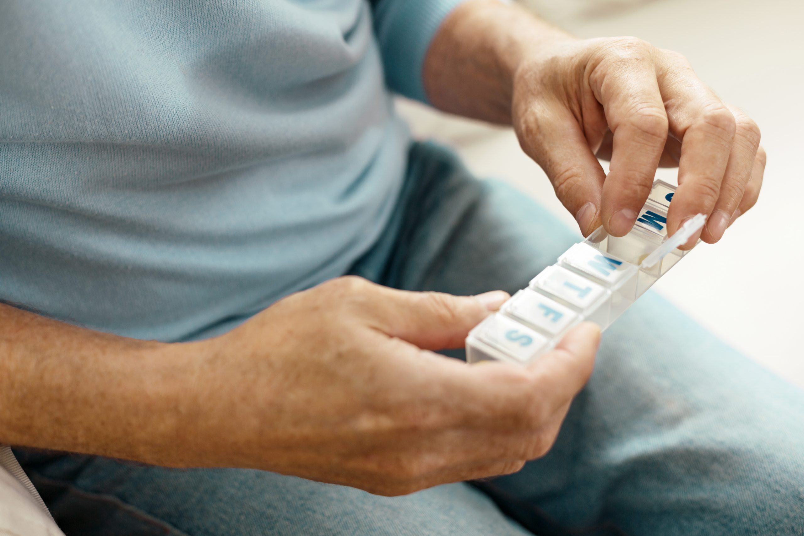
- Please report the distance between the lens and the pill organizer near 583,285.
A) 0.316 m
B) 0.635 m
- A)
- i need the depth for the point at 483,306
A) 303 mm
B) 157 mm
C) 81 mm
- A)
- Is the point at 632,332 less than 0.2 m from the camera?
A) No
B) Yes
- A)
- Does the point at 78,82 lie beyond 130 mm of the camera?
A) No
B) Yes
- B)
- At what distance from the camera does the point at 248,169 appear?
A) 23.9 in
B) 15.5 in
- B)
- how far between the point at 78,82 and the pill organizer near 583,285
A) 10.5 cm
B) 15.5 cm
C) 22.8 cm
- C)
